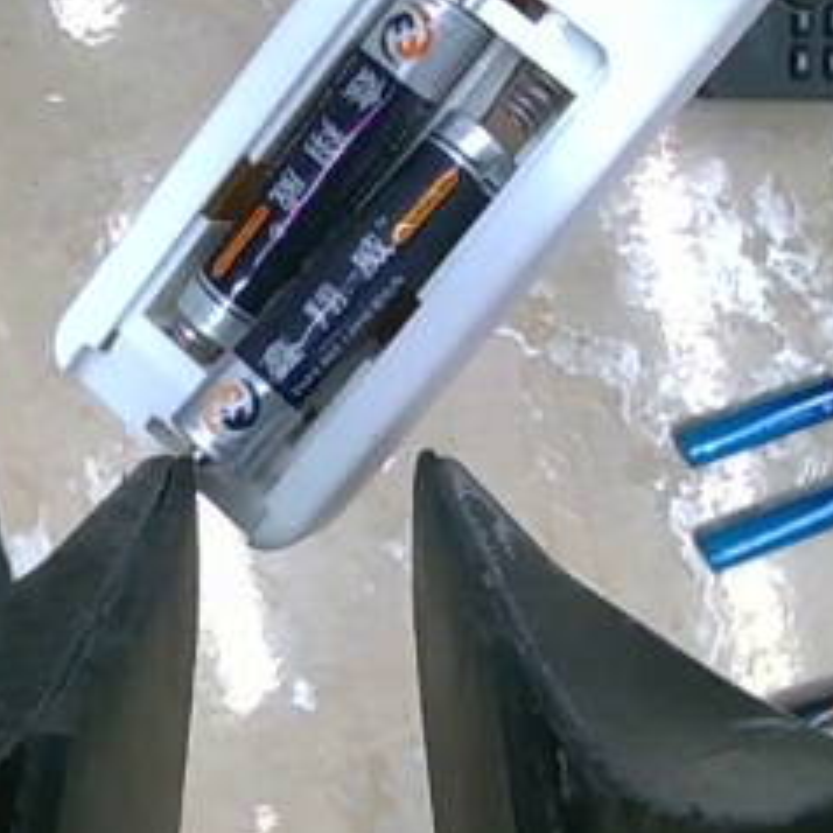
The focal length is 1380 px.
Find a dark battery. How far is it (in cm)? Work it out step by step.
Pixel: (386, 85)
Edge pixels: (192, 343), (452, 1)
Apparent size = sqrt((452 - 192)**2 + (343 - 1)**2) = 430 px
True size ~ 4.4 cm
Distance = focal length * true size / apparent size = 1380 * 4.4 / 430 = 14.1 cm
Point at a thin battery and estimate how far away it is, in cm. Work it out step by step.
Pixel: (372, 267)
Edge pixels: (205, 457), (541, 72)
Apparent size = sqrt((541 - 205)**2 + (457 - 72)**2) = 511 px
True size ~ 5.1 cm
Distance = focal length * true size / apparent size = 1380 * 5.1 / 511 = 13.8 cm
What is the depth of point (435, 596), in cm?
11.9
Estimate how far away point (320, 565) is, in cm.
36.8
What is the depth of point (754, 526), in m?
0.35
